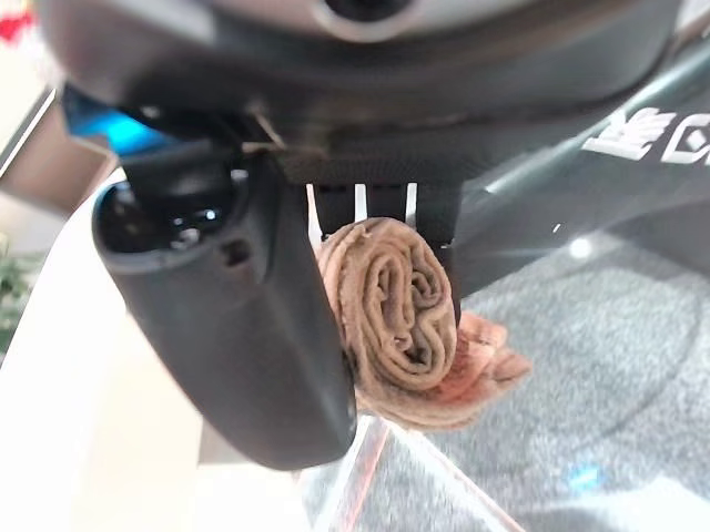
<question>Work out how far the spot at (262, 73) is from the camera's viewpoint. Tell me briefly.</question>
<answer>1.8 inches, roughly.</answer>
<question>So which is further, the spot at (397, 505) or the spot at (301, 282)? Answer in a sentence.</question>
<answer>The spot at (397, 505) sits farther back.</answer>
<question>depth from camera for the spot at (213, 318)
Answer in a sentence.</question>
<answer>I'd say 2.6 inches.</answer>
<question>Estimate how far from the lens the spot at (271, 279) is. Tell me briefly.</question>
<answer>2.6 inches, roughly.</answer>
<question>Let me know the depth of the spot at (683, 116). Answer in a sentence.</question>
<answer>It's 5.4 inches away.</answer>
